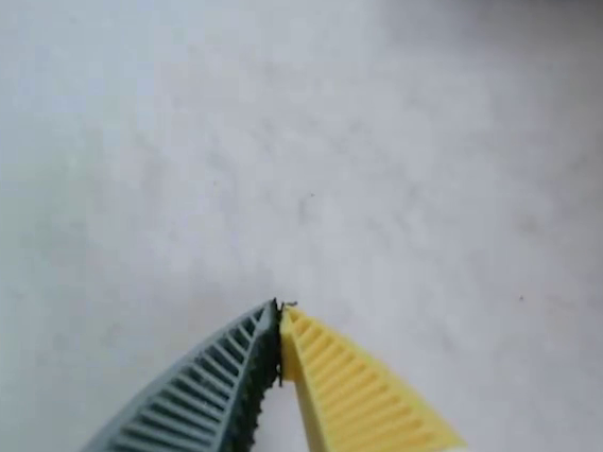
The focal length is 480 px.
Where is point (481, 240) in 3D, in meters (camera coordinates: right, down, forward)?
(0.068, 0.005, 0.180)

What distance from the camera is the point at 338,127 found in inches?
8.37

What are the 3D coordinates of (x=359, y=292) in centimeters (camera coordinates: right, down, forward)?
(2.2, 2.5, 18.3)

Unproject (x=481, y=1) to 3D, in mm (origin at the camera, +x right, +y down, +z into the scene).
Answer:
(82, -102, 220)

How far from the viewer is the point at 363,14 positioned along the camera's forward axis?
9.03 inches

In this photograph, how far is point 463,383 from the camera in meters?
0.168

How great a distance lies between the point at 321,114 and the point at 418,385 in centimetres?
12.2

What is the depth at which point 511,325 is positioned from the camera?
0.550ft

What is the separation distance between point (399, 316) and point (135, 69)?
182 mm

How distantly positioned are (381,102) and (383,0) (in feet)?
0.182

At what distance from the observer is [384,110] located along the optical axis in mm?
210

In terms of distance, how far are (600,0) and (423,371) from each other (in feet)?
0.580

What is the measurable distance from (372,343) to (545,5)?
0.166 metres

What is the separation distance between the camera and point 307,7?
23.8 centimetres

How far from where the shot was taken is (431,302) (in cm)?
17.8

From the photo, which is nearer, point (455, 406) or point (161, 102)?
point (455, 406)

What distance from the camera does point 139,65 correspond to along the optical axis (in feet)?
0.820

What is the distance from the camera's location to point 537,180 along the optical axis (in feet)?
0.604

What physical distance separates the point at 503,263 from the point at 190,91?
0.537 ft
